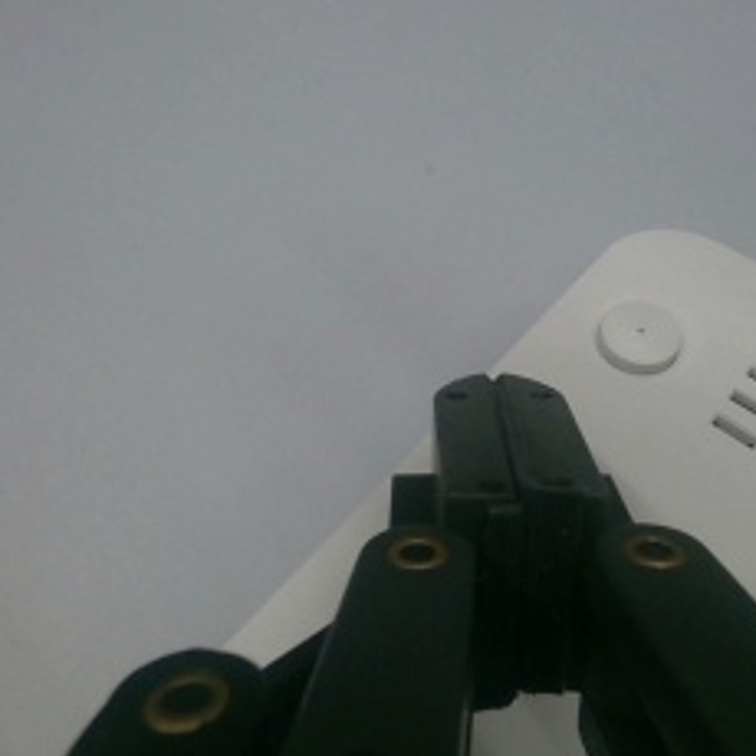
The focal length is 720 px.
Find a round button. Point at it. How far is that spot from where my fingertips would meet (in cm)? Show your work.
Where the fingertips would meet: at (472, 449), depth ≈ 11.2 cm
Round button: at (636, 333), depth ≈ 12.3 cm
Ahead = object depth − fingertip depth = 12.3 − 11.2 = 1.1 cm
Right of the fingertips ≈ 2.9 cm
Down from the fingertips ≈ -1.9 cm
Total distance = √(ahead² + right² + down²) = √(1.1² + 2.9² + (-1.9)²) = 3.6 cm
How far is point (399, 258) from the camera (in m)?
0.179
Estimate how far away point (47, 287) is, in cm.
17.5
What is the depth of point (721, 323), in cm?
12.6
